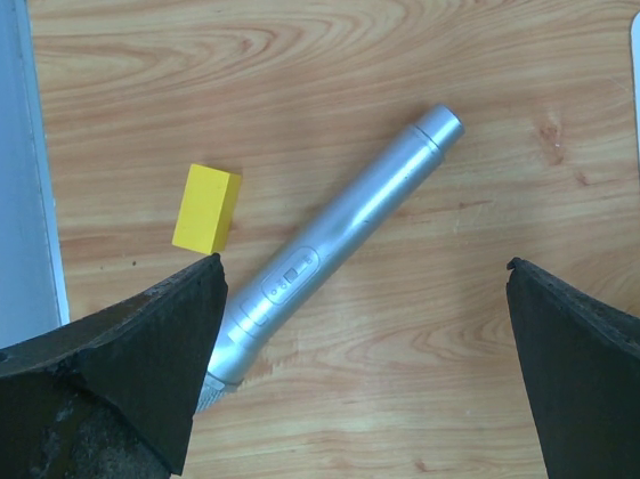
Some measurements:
* **the yellow block @ 209,202 horizontal side vs hand:** Left.
* **fingertips to the silver microphone @ 313,256:** 5.3 inches.
* **camera-to-yellow block @ 209,202 distance:** 11.4 inches.
